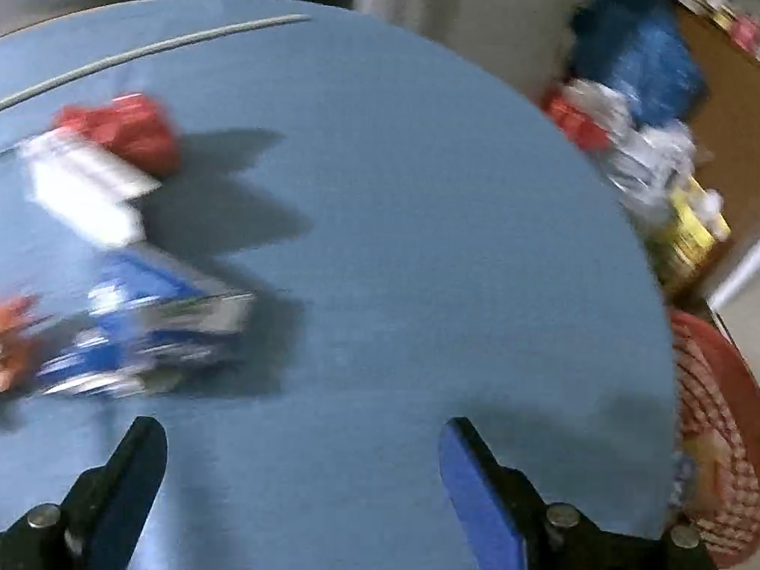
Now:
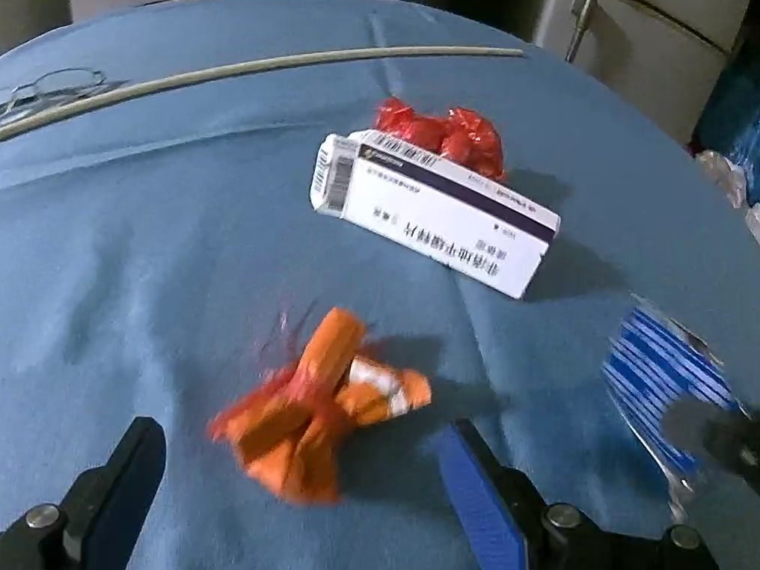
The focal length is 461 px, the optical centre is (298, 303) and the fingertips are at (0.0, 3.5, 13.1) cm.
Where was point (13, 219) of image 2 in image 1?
out of view
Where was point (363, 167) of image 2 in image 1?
[32, 166]
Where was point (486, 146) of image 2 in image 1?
[135, 125]
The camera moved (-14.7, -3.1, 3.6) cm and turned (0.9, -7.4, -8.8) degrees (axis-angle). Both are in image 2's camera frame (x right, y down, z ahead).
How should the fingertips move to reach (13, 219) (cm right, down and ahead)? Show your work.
In image 1: out of view, so can't triangulate
Depth by eye ≈ 22.9 cm
Right of the camera ≈ -16.7 cm
Down from the camera ≈ -4.9 cm
From the fingertips = (right, down, depth) − fingertips = (-16.7, -4.9, 22.9) − (0.0, 3.5, 13.1) = (-16.7, -8.4, 9.8) cm
Between the fingers? no
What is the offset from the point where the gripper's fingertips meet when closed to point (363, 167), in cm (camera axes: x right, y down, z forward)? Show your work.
In image 1: (32, 166)
Lens distortion: too large to triangulate
Depth by eye ≈ 21.8 cm
Right of the camera ≈ 3.2 cm
Down from the camera ≈ -6.7 cm
From the fingertips = (right, down, depth) − fingertips = (3.2, -6.7, 21.8) − (0.0, 3.5, 13.1) = (3.2, -10.2, 8.7) cm
Between the fingers? no
